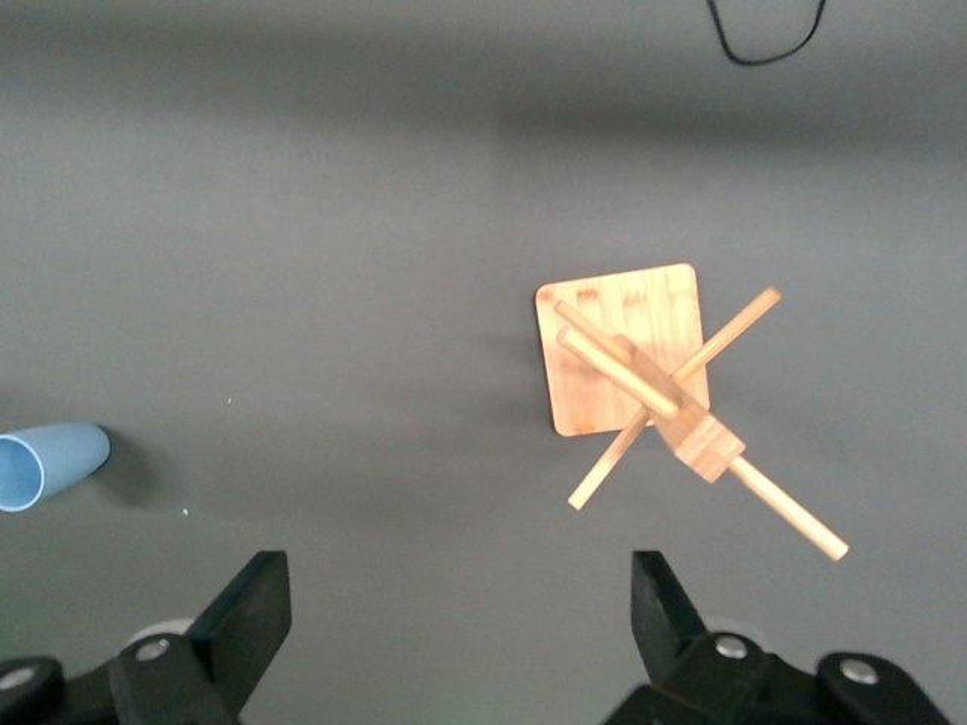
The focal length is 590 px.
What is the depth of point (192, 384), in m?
0.661
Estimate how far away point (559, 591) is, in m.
0.650
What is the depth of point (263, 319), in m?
0.641
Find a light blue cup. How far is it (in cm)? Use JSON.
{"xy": [46, 459], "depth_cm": 58.3}
